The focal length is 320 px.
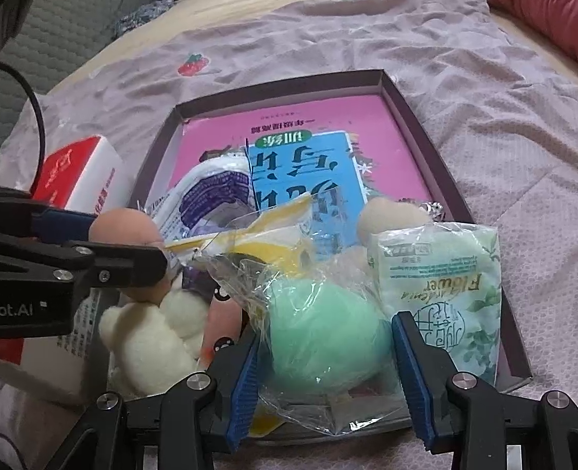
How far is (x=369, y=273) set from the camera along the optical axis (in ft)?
0.43

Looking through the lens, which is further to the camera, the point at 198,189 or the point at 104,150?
the point at 104,150

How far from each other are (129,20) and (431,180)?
1568 mm

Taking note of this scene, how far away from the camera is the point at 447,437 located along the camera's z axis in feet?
0.18

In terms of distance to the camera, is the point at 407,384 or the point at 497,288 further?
the point at 497,288

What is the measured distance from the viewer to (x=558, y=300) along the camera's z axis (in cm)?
13.6

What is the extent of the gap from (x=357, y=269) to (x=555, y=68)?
0.51 metres

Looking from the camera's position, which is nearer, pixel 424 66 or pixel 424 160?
pixel 424 160

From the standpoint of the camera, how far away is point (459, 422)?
0.193ft

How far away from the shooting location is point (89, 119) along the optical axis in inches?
18.35

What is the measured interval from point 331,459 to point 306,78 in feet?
1.04

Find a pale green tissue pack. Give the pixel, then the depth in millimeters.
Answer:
[444,291], 114 millimeters

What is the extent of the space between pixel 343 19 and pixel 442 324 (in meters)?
0.58

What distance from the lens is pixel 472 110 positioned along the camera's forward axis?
249 mm

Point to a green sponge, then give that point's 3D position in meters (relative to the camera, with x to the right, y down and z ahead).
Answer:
[324, 338], at (0.011, 0.032, 0.097)

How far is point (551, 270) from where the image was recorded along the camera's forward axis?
0.15 m

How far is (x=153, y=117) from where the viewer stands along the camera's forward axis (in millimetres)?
385

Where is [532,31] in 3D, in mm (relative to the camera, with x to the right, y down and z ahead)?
(501, -449, 433)

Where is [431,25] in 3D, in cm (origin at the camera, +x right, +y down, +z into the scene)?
(22.7, -35.7, 41.8)
